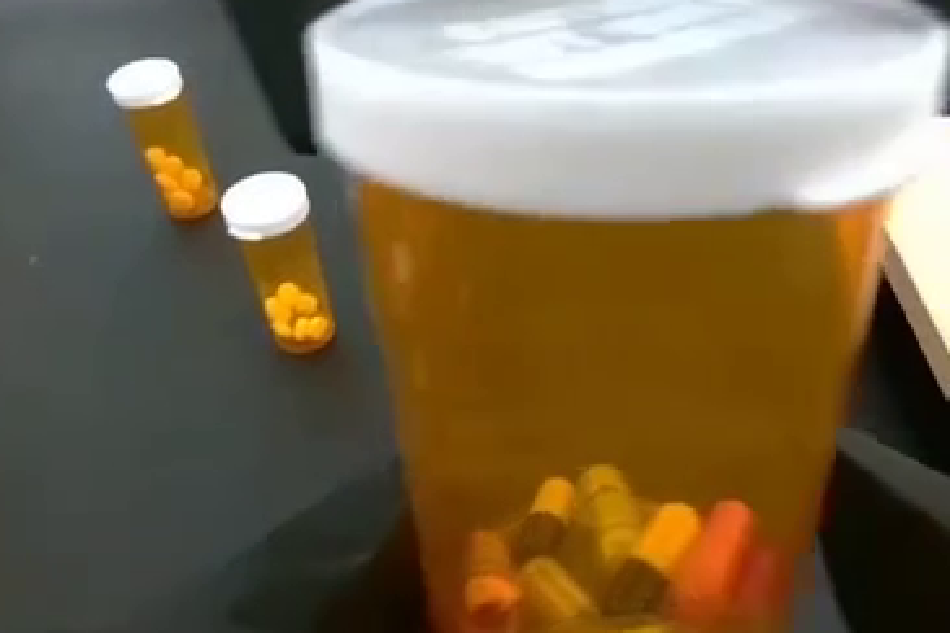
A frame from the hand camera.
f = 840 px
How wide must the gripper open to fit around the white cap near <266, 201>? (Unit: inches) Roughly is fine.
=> 1
